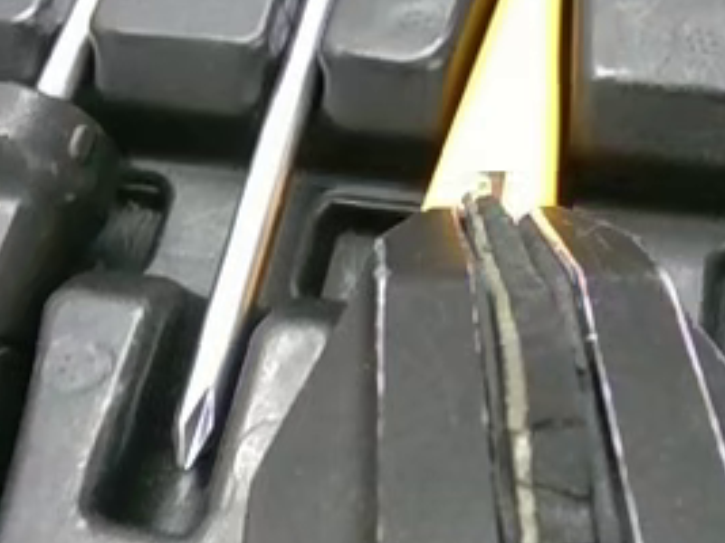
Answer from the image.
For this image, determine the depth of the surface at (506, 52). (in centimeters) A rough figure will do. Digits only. 11
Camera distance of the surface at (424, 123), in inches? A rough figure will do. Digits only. 5
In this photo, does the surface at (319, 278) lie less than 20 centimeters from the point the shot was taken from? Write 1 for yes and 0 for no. 1
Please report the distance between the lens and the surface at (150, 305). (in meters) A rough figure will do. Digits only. 0.11
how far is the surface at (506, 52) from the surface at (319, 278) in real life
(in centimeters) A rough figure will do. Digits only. 3
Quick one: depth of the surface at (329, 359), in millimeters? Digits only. 70
